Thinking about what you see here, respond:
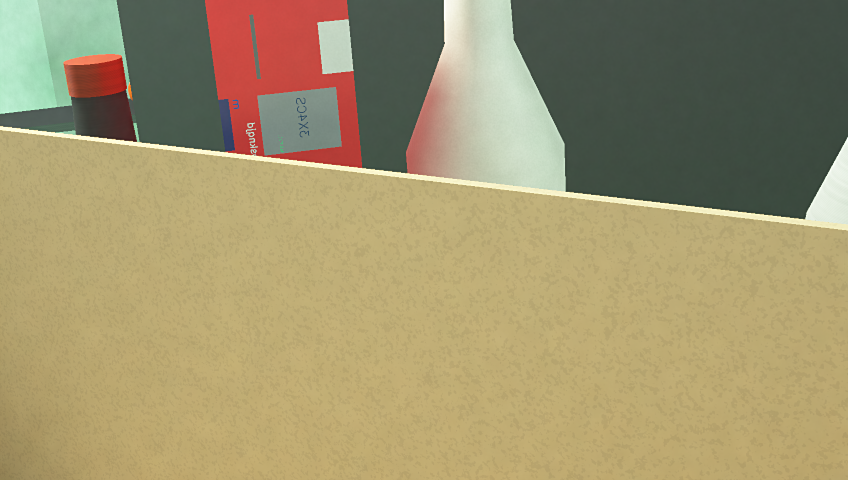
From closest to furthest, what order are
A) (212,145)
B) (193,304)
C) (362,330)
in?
(362,330) → (193,304) → (212,145)

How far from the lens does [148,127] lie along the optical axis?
1.128m

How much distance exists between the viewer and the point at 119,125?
1.885 feet

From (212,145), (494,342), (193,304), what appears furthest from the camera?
(212,145)

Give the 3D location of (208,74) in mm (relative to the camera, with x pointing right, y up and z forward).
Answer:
(-208, 160, 1052)

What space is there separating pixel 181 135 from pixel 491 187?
2.650 feet

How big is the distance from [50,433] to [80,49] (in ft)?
7.625

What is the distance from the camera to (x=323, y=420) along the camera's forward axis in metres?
0.422

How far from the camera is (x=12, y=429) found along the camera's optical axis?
0.552m

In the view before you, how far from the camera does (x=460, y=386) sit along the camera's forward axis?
1.241 ft

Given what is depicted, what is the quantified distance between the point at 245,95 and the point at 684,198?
45.7 cm

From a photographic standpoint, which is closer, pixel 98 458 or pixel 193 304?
pixel 193 304

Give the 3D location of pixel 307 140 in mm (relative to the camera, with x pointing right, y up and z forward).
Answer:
(-47, 40, 441)

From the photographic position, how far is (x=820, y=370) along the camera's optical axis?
30.4 cm

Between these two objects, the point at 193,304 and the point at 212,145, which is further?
the point at 212,145

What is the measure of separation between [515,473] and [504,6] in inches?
8.56

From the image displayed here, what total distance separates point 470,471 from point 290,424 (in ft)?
0.275

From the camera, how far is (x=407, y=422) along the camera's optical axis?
1.306 ft

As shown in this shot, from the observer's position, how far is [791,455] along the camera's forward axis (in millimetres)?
317

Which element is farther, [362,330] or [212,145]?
[212,145]

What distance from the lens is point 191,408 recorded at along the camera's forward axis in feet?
1.528

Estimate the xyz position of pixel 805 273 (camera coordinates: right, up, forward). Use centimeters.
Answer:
(10.4, -0.9, 29.7)

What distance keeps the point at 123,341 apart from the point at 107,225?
5.4cm
